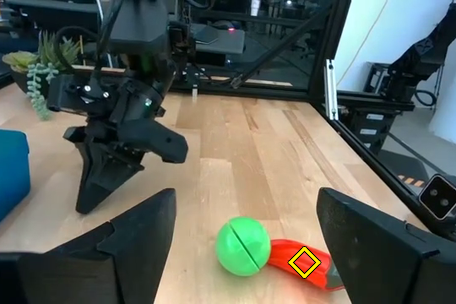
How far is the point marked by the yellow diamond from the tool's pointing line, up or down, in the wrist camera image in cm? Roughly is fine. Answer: down: 11
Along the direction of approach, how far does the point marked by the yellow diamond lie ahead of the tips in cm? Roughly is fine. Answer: 9
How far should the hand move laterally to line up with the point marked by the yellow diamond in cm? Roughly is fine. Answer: right: 6
